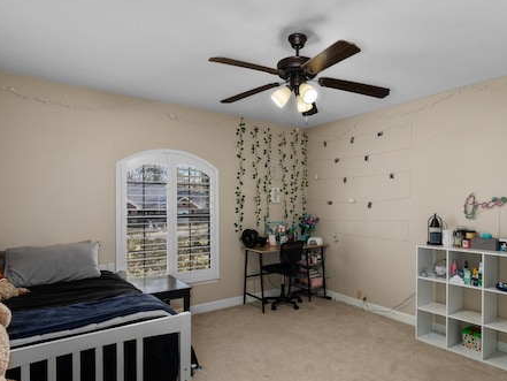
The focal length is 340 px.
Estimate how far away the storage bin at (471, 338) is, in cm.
312.1
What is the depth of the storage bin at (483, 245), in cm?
301.9
